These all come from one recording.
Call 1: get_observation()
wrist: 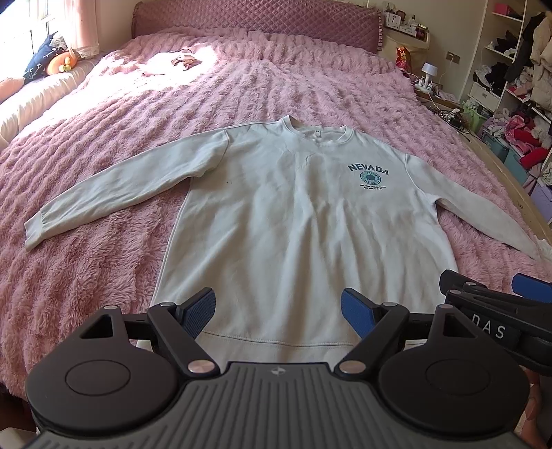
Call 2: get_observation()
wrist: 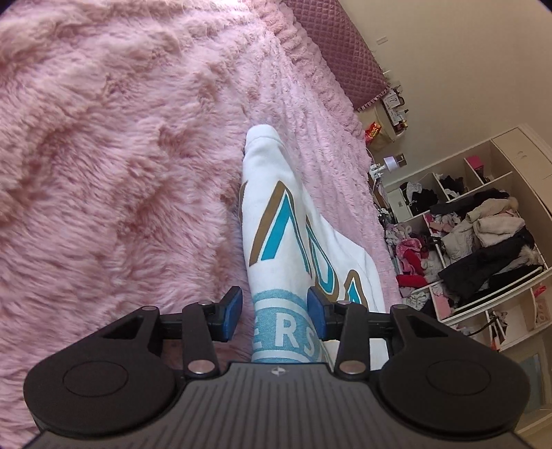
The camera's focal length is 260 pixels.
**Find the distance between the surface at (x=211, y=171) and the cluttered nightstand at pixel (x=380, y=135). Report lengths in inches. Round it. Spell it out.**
Eighty-four inches.

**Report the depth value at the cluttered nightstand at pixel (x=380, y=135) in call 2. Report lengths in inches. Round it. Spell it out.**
Seventy-seven inches.

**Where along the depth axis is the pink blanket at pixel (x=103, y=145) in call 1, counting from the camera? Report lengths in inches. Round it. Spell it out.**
Twenty-one inches.

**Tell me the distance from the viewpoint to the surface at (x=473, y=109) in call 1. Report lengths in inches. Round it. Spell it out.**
Seventy-two inches.

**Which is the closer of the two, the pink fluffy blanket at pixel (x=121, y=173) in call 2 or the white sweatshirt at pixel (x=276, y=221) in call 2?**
The pink fluffy blanket.

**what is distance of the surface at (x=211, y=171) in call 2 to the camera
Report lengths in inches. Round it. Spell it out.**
Seven inches.

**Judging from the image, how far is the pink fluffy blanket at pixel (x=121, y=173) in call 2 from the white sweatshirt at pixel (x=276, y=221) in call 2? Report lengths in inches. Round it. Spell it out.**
Four inches.

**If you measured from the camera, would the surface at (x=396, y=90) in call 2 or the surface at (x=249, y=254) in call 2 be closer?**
The surface at (x=249, y=254) in call 2.

